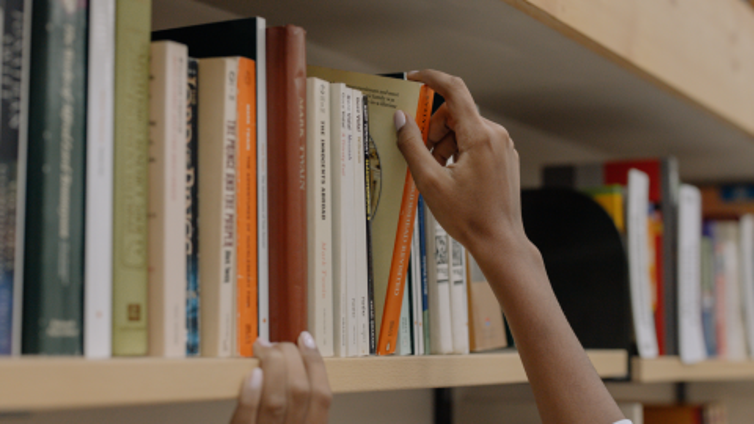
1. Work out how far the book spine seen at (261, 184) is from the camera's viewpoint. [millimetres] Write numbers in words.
seven hundred fifty-five millimetres
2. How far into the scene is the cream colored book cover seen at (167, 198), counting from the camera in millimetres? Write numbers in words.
six hundred ninety-two millimetres
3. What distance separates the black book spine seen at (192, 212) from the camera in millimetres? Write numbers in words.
seven hundred fifteen millimetres
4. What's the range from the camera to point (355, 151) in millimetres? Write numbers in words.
eight hundred thirty-five millimetres
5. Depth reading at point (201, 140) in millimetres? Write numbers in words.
seven hundred twenty-four millimetres
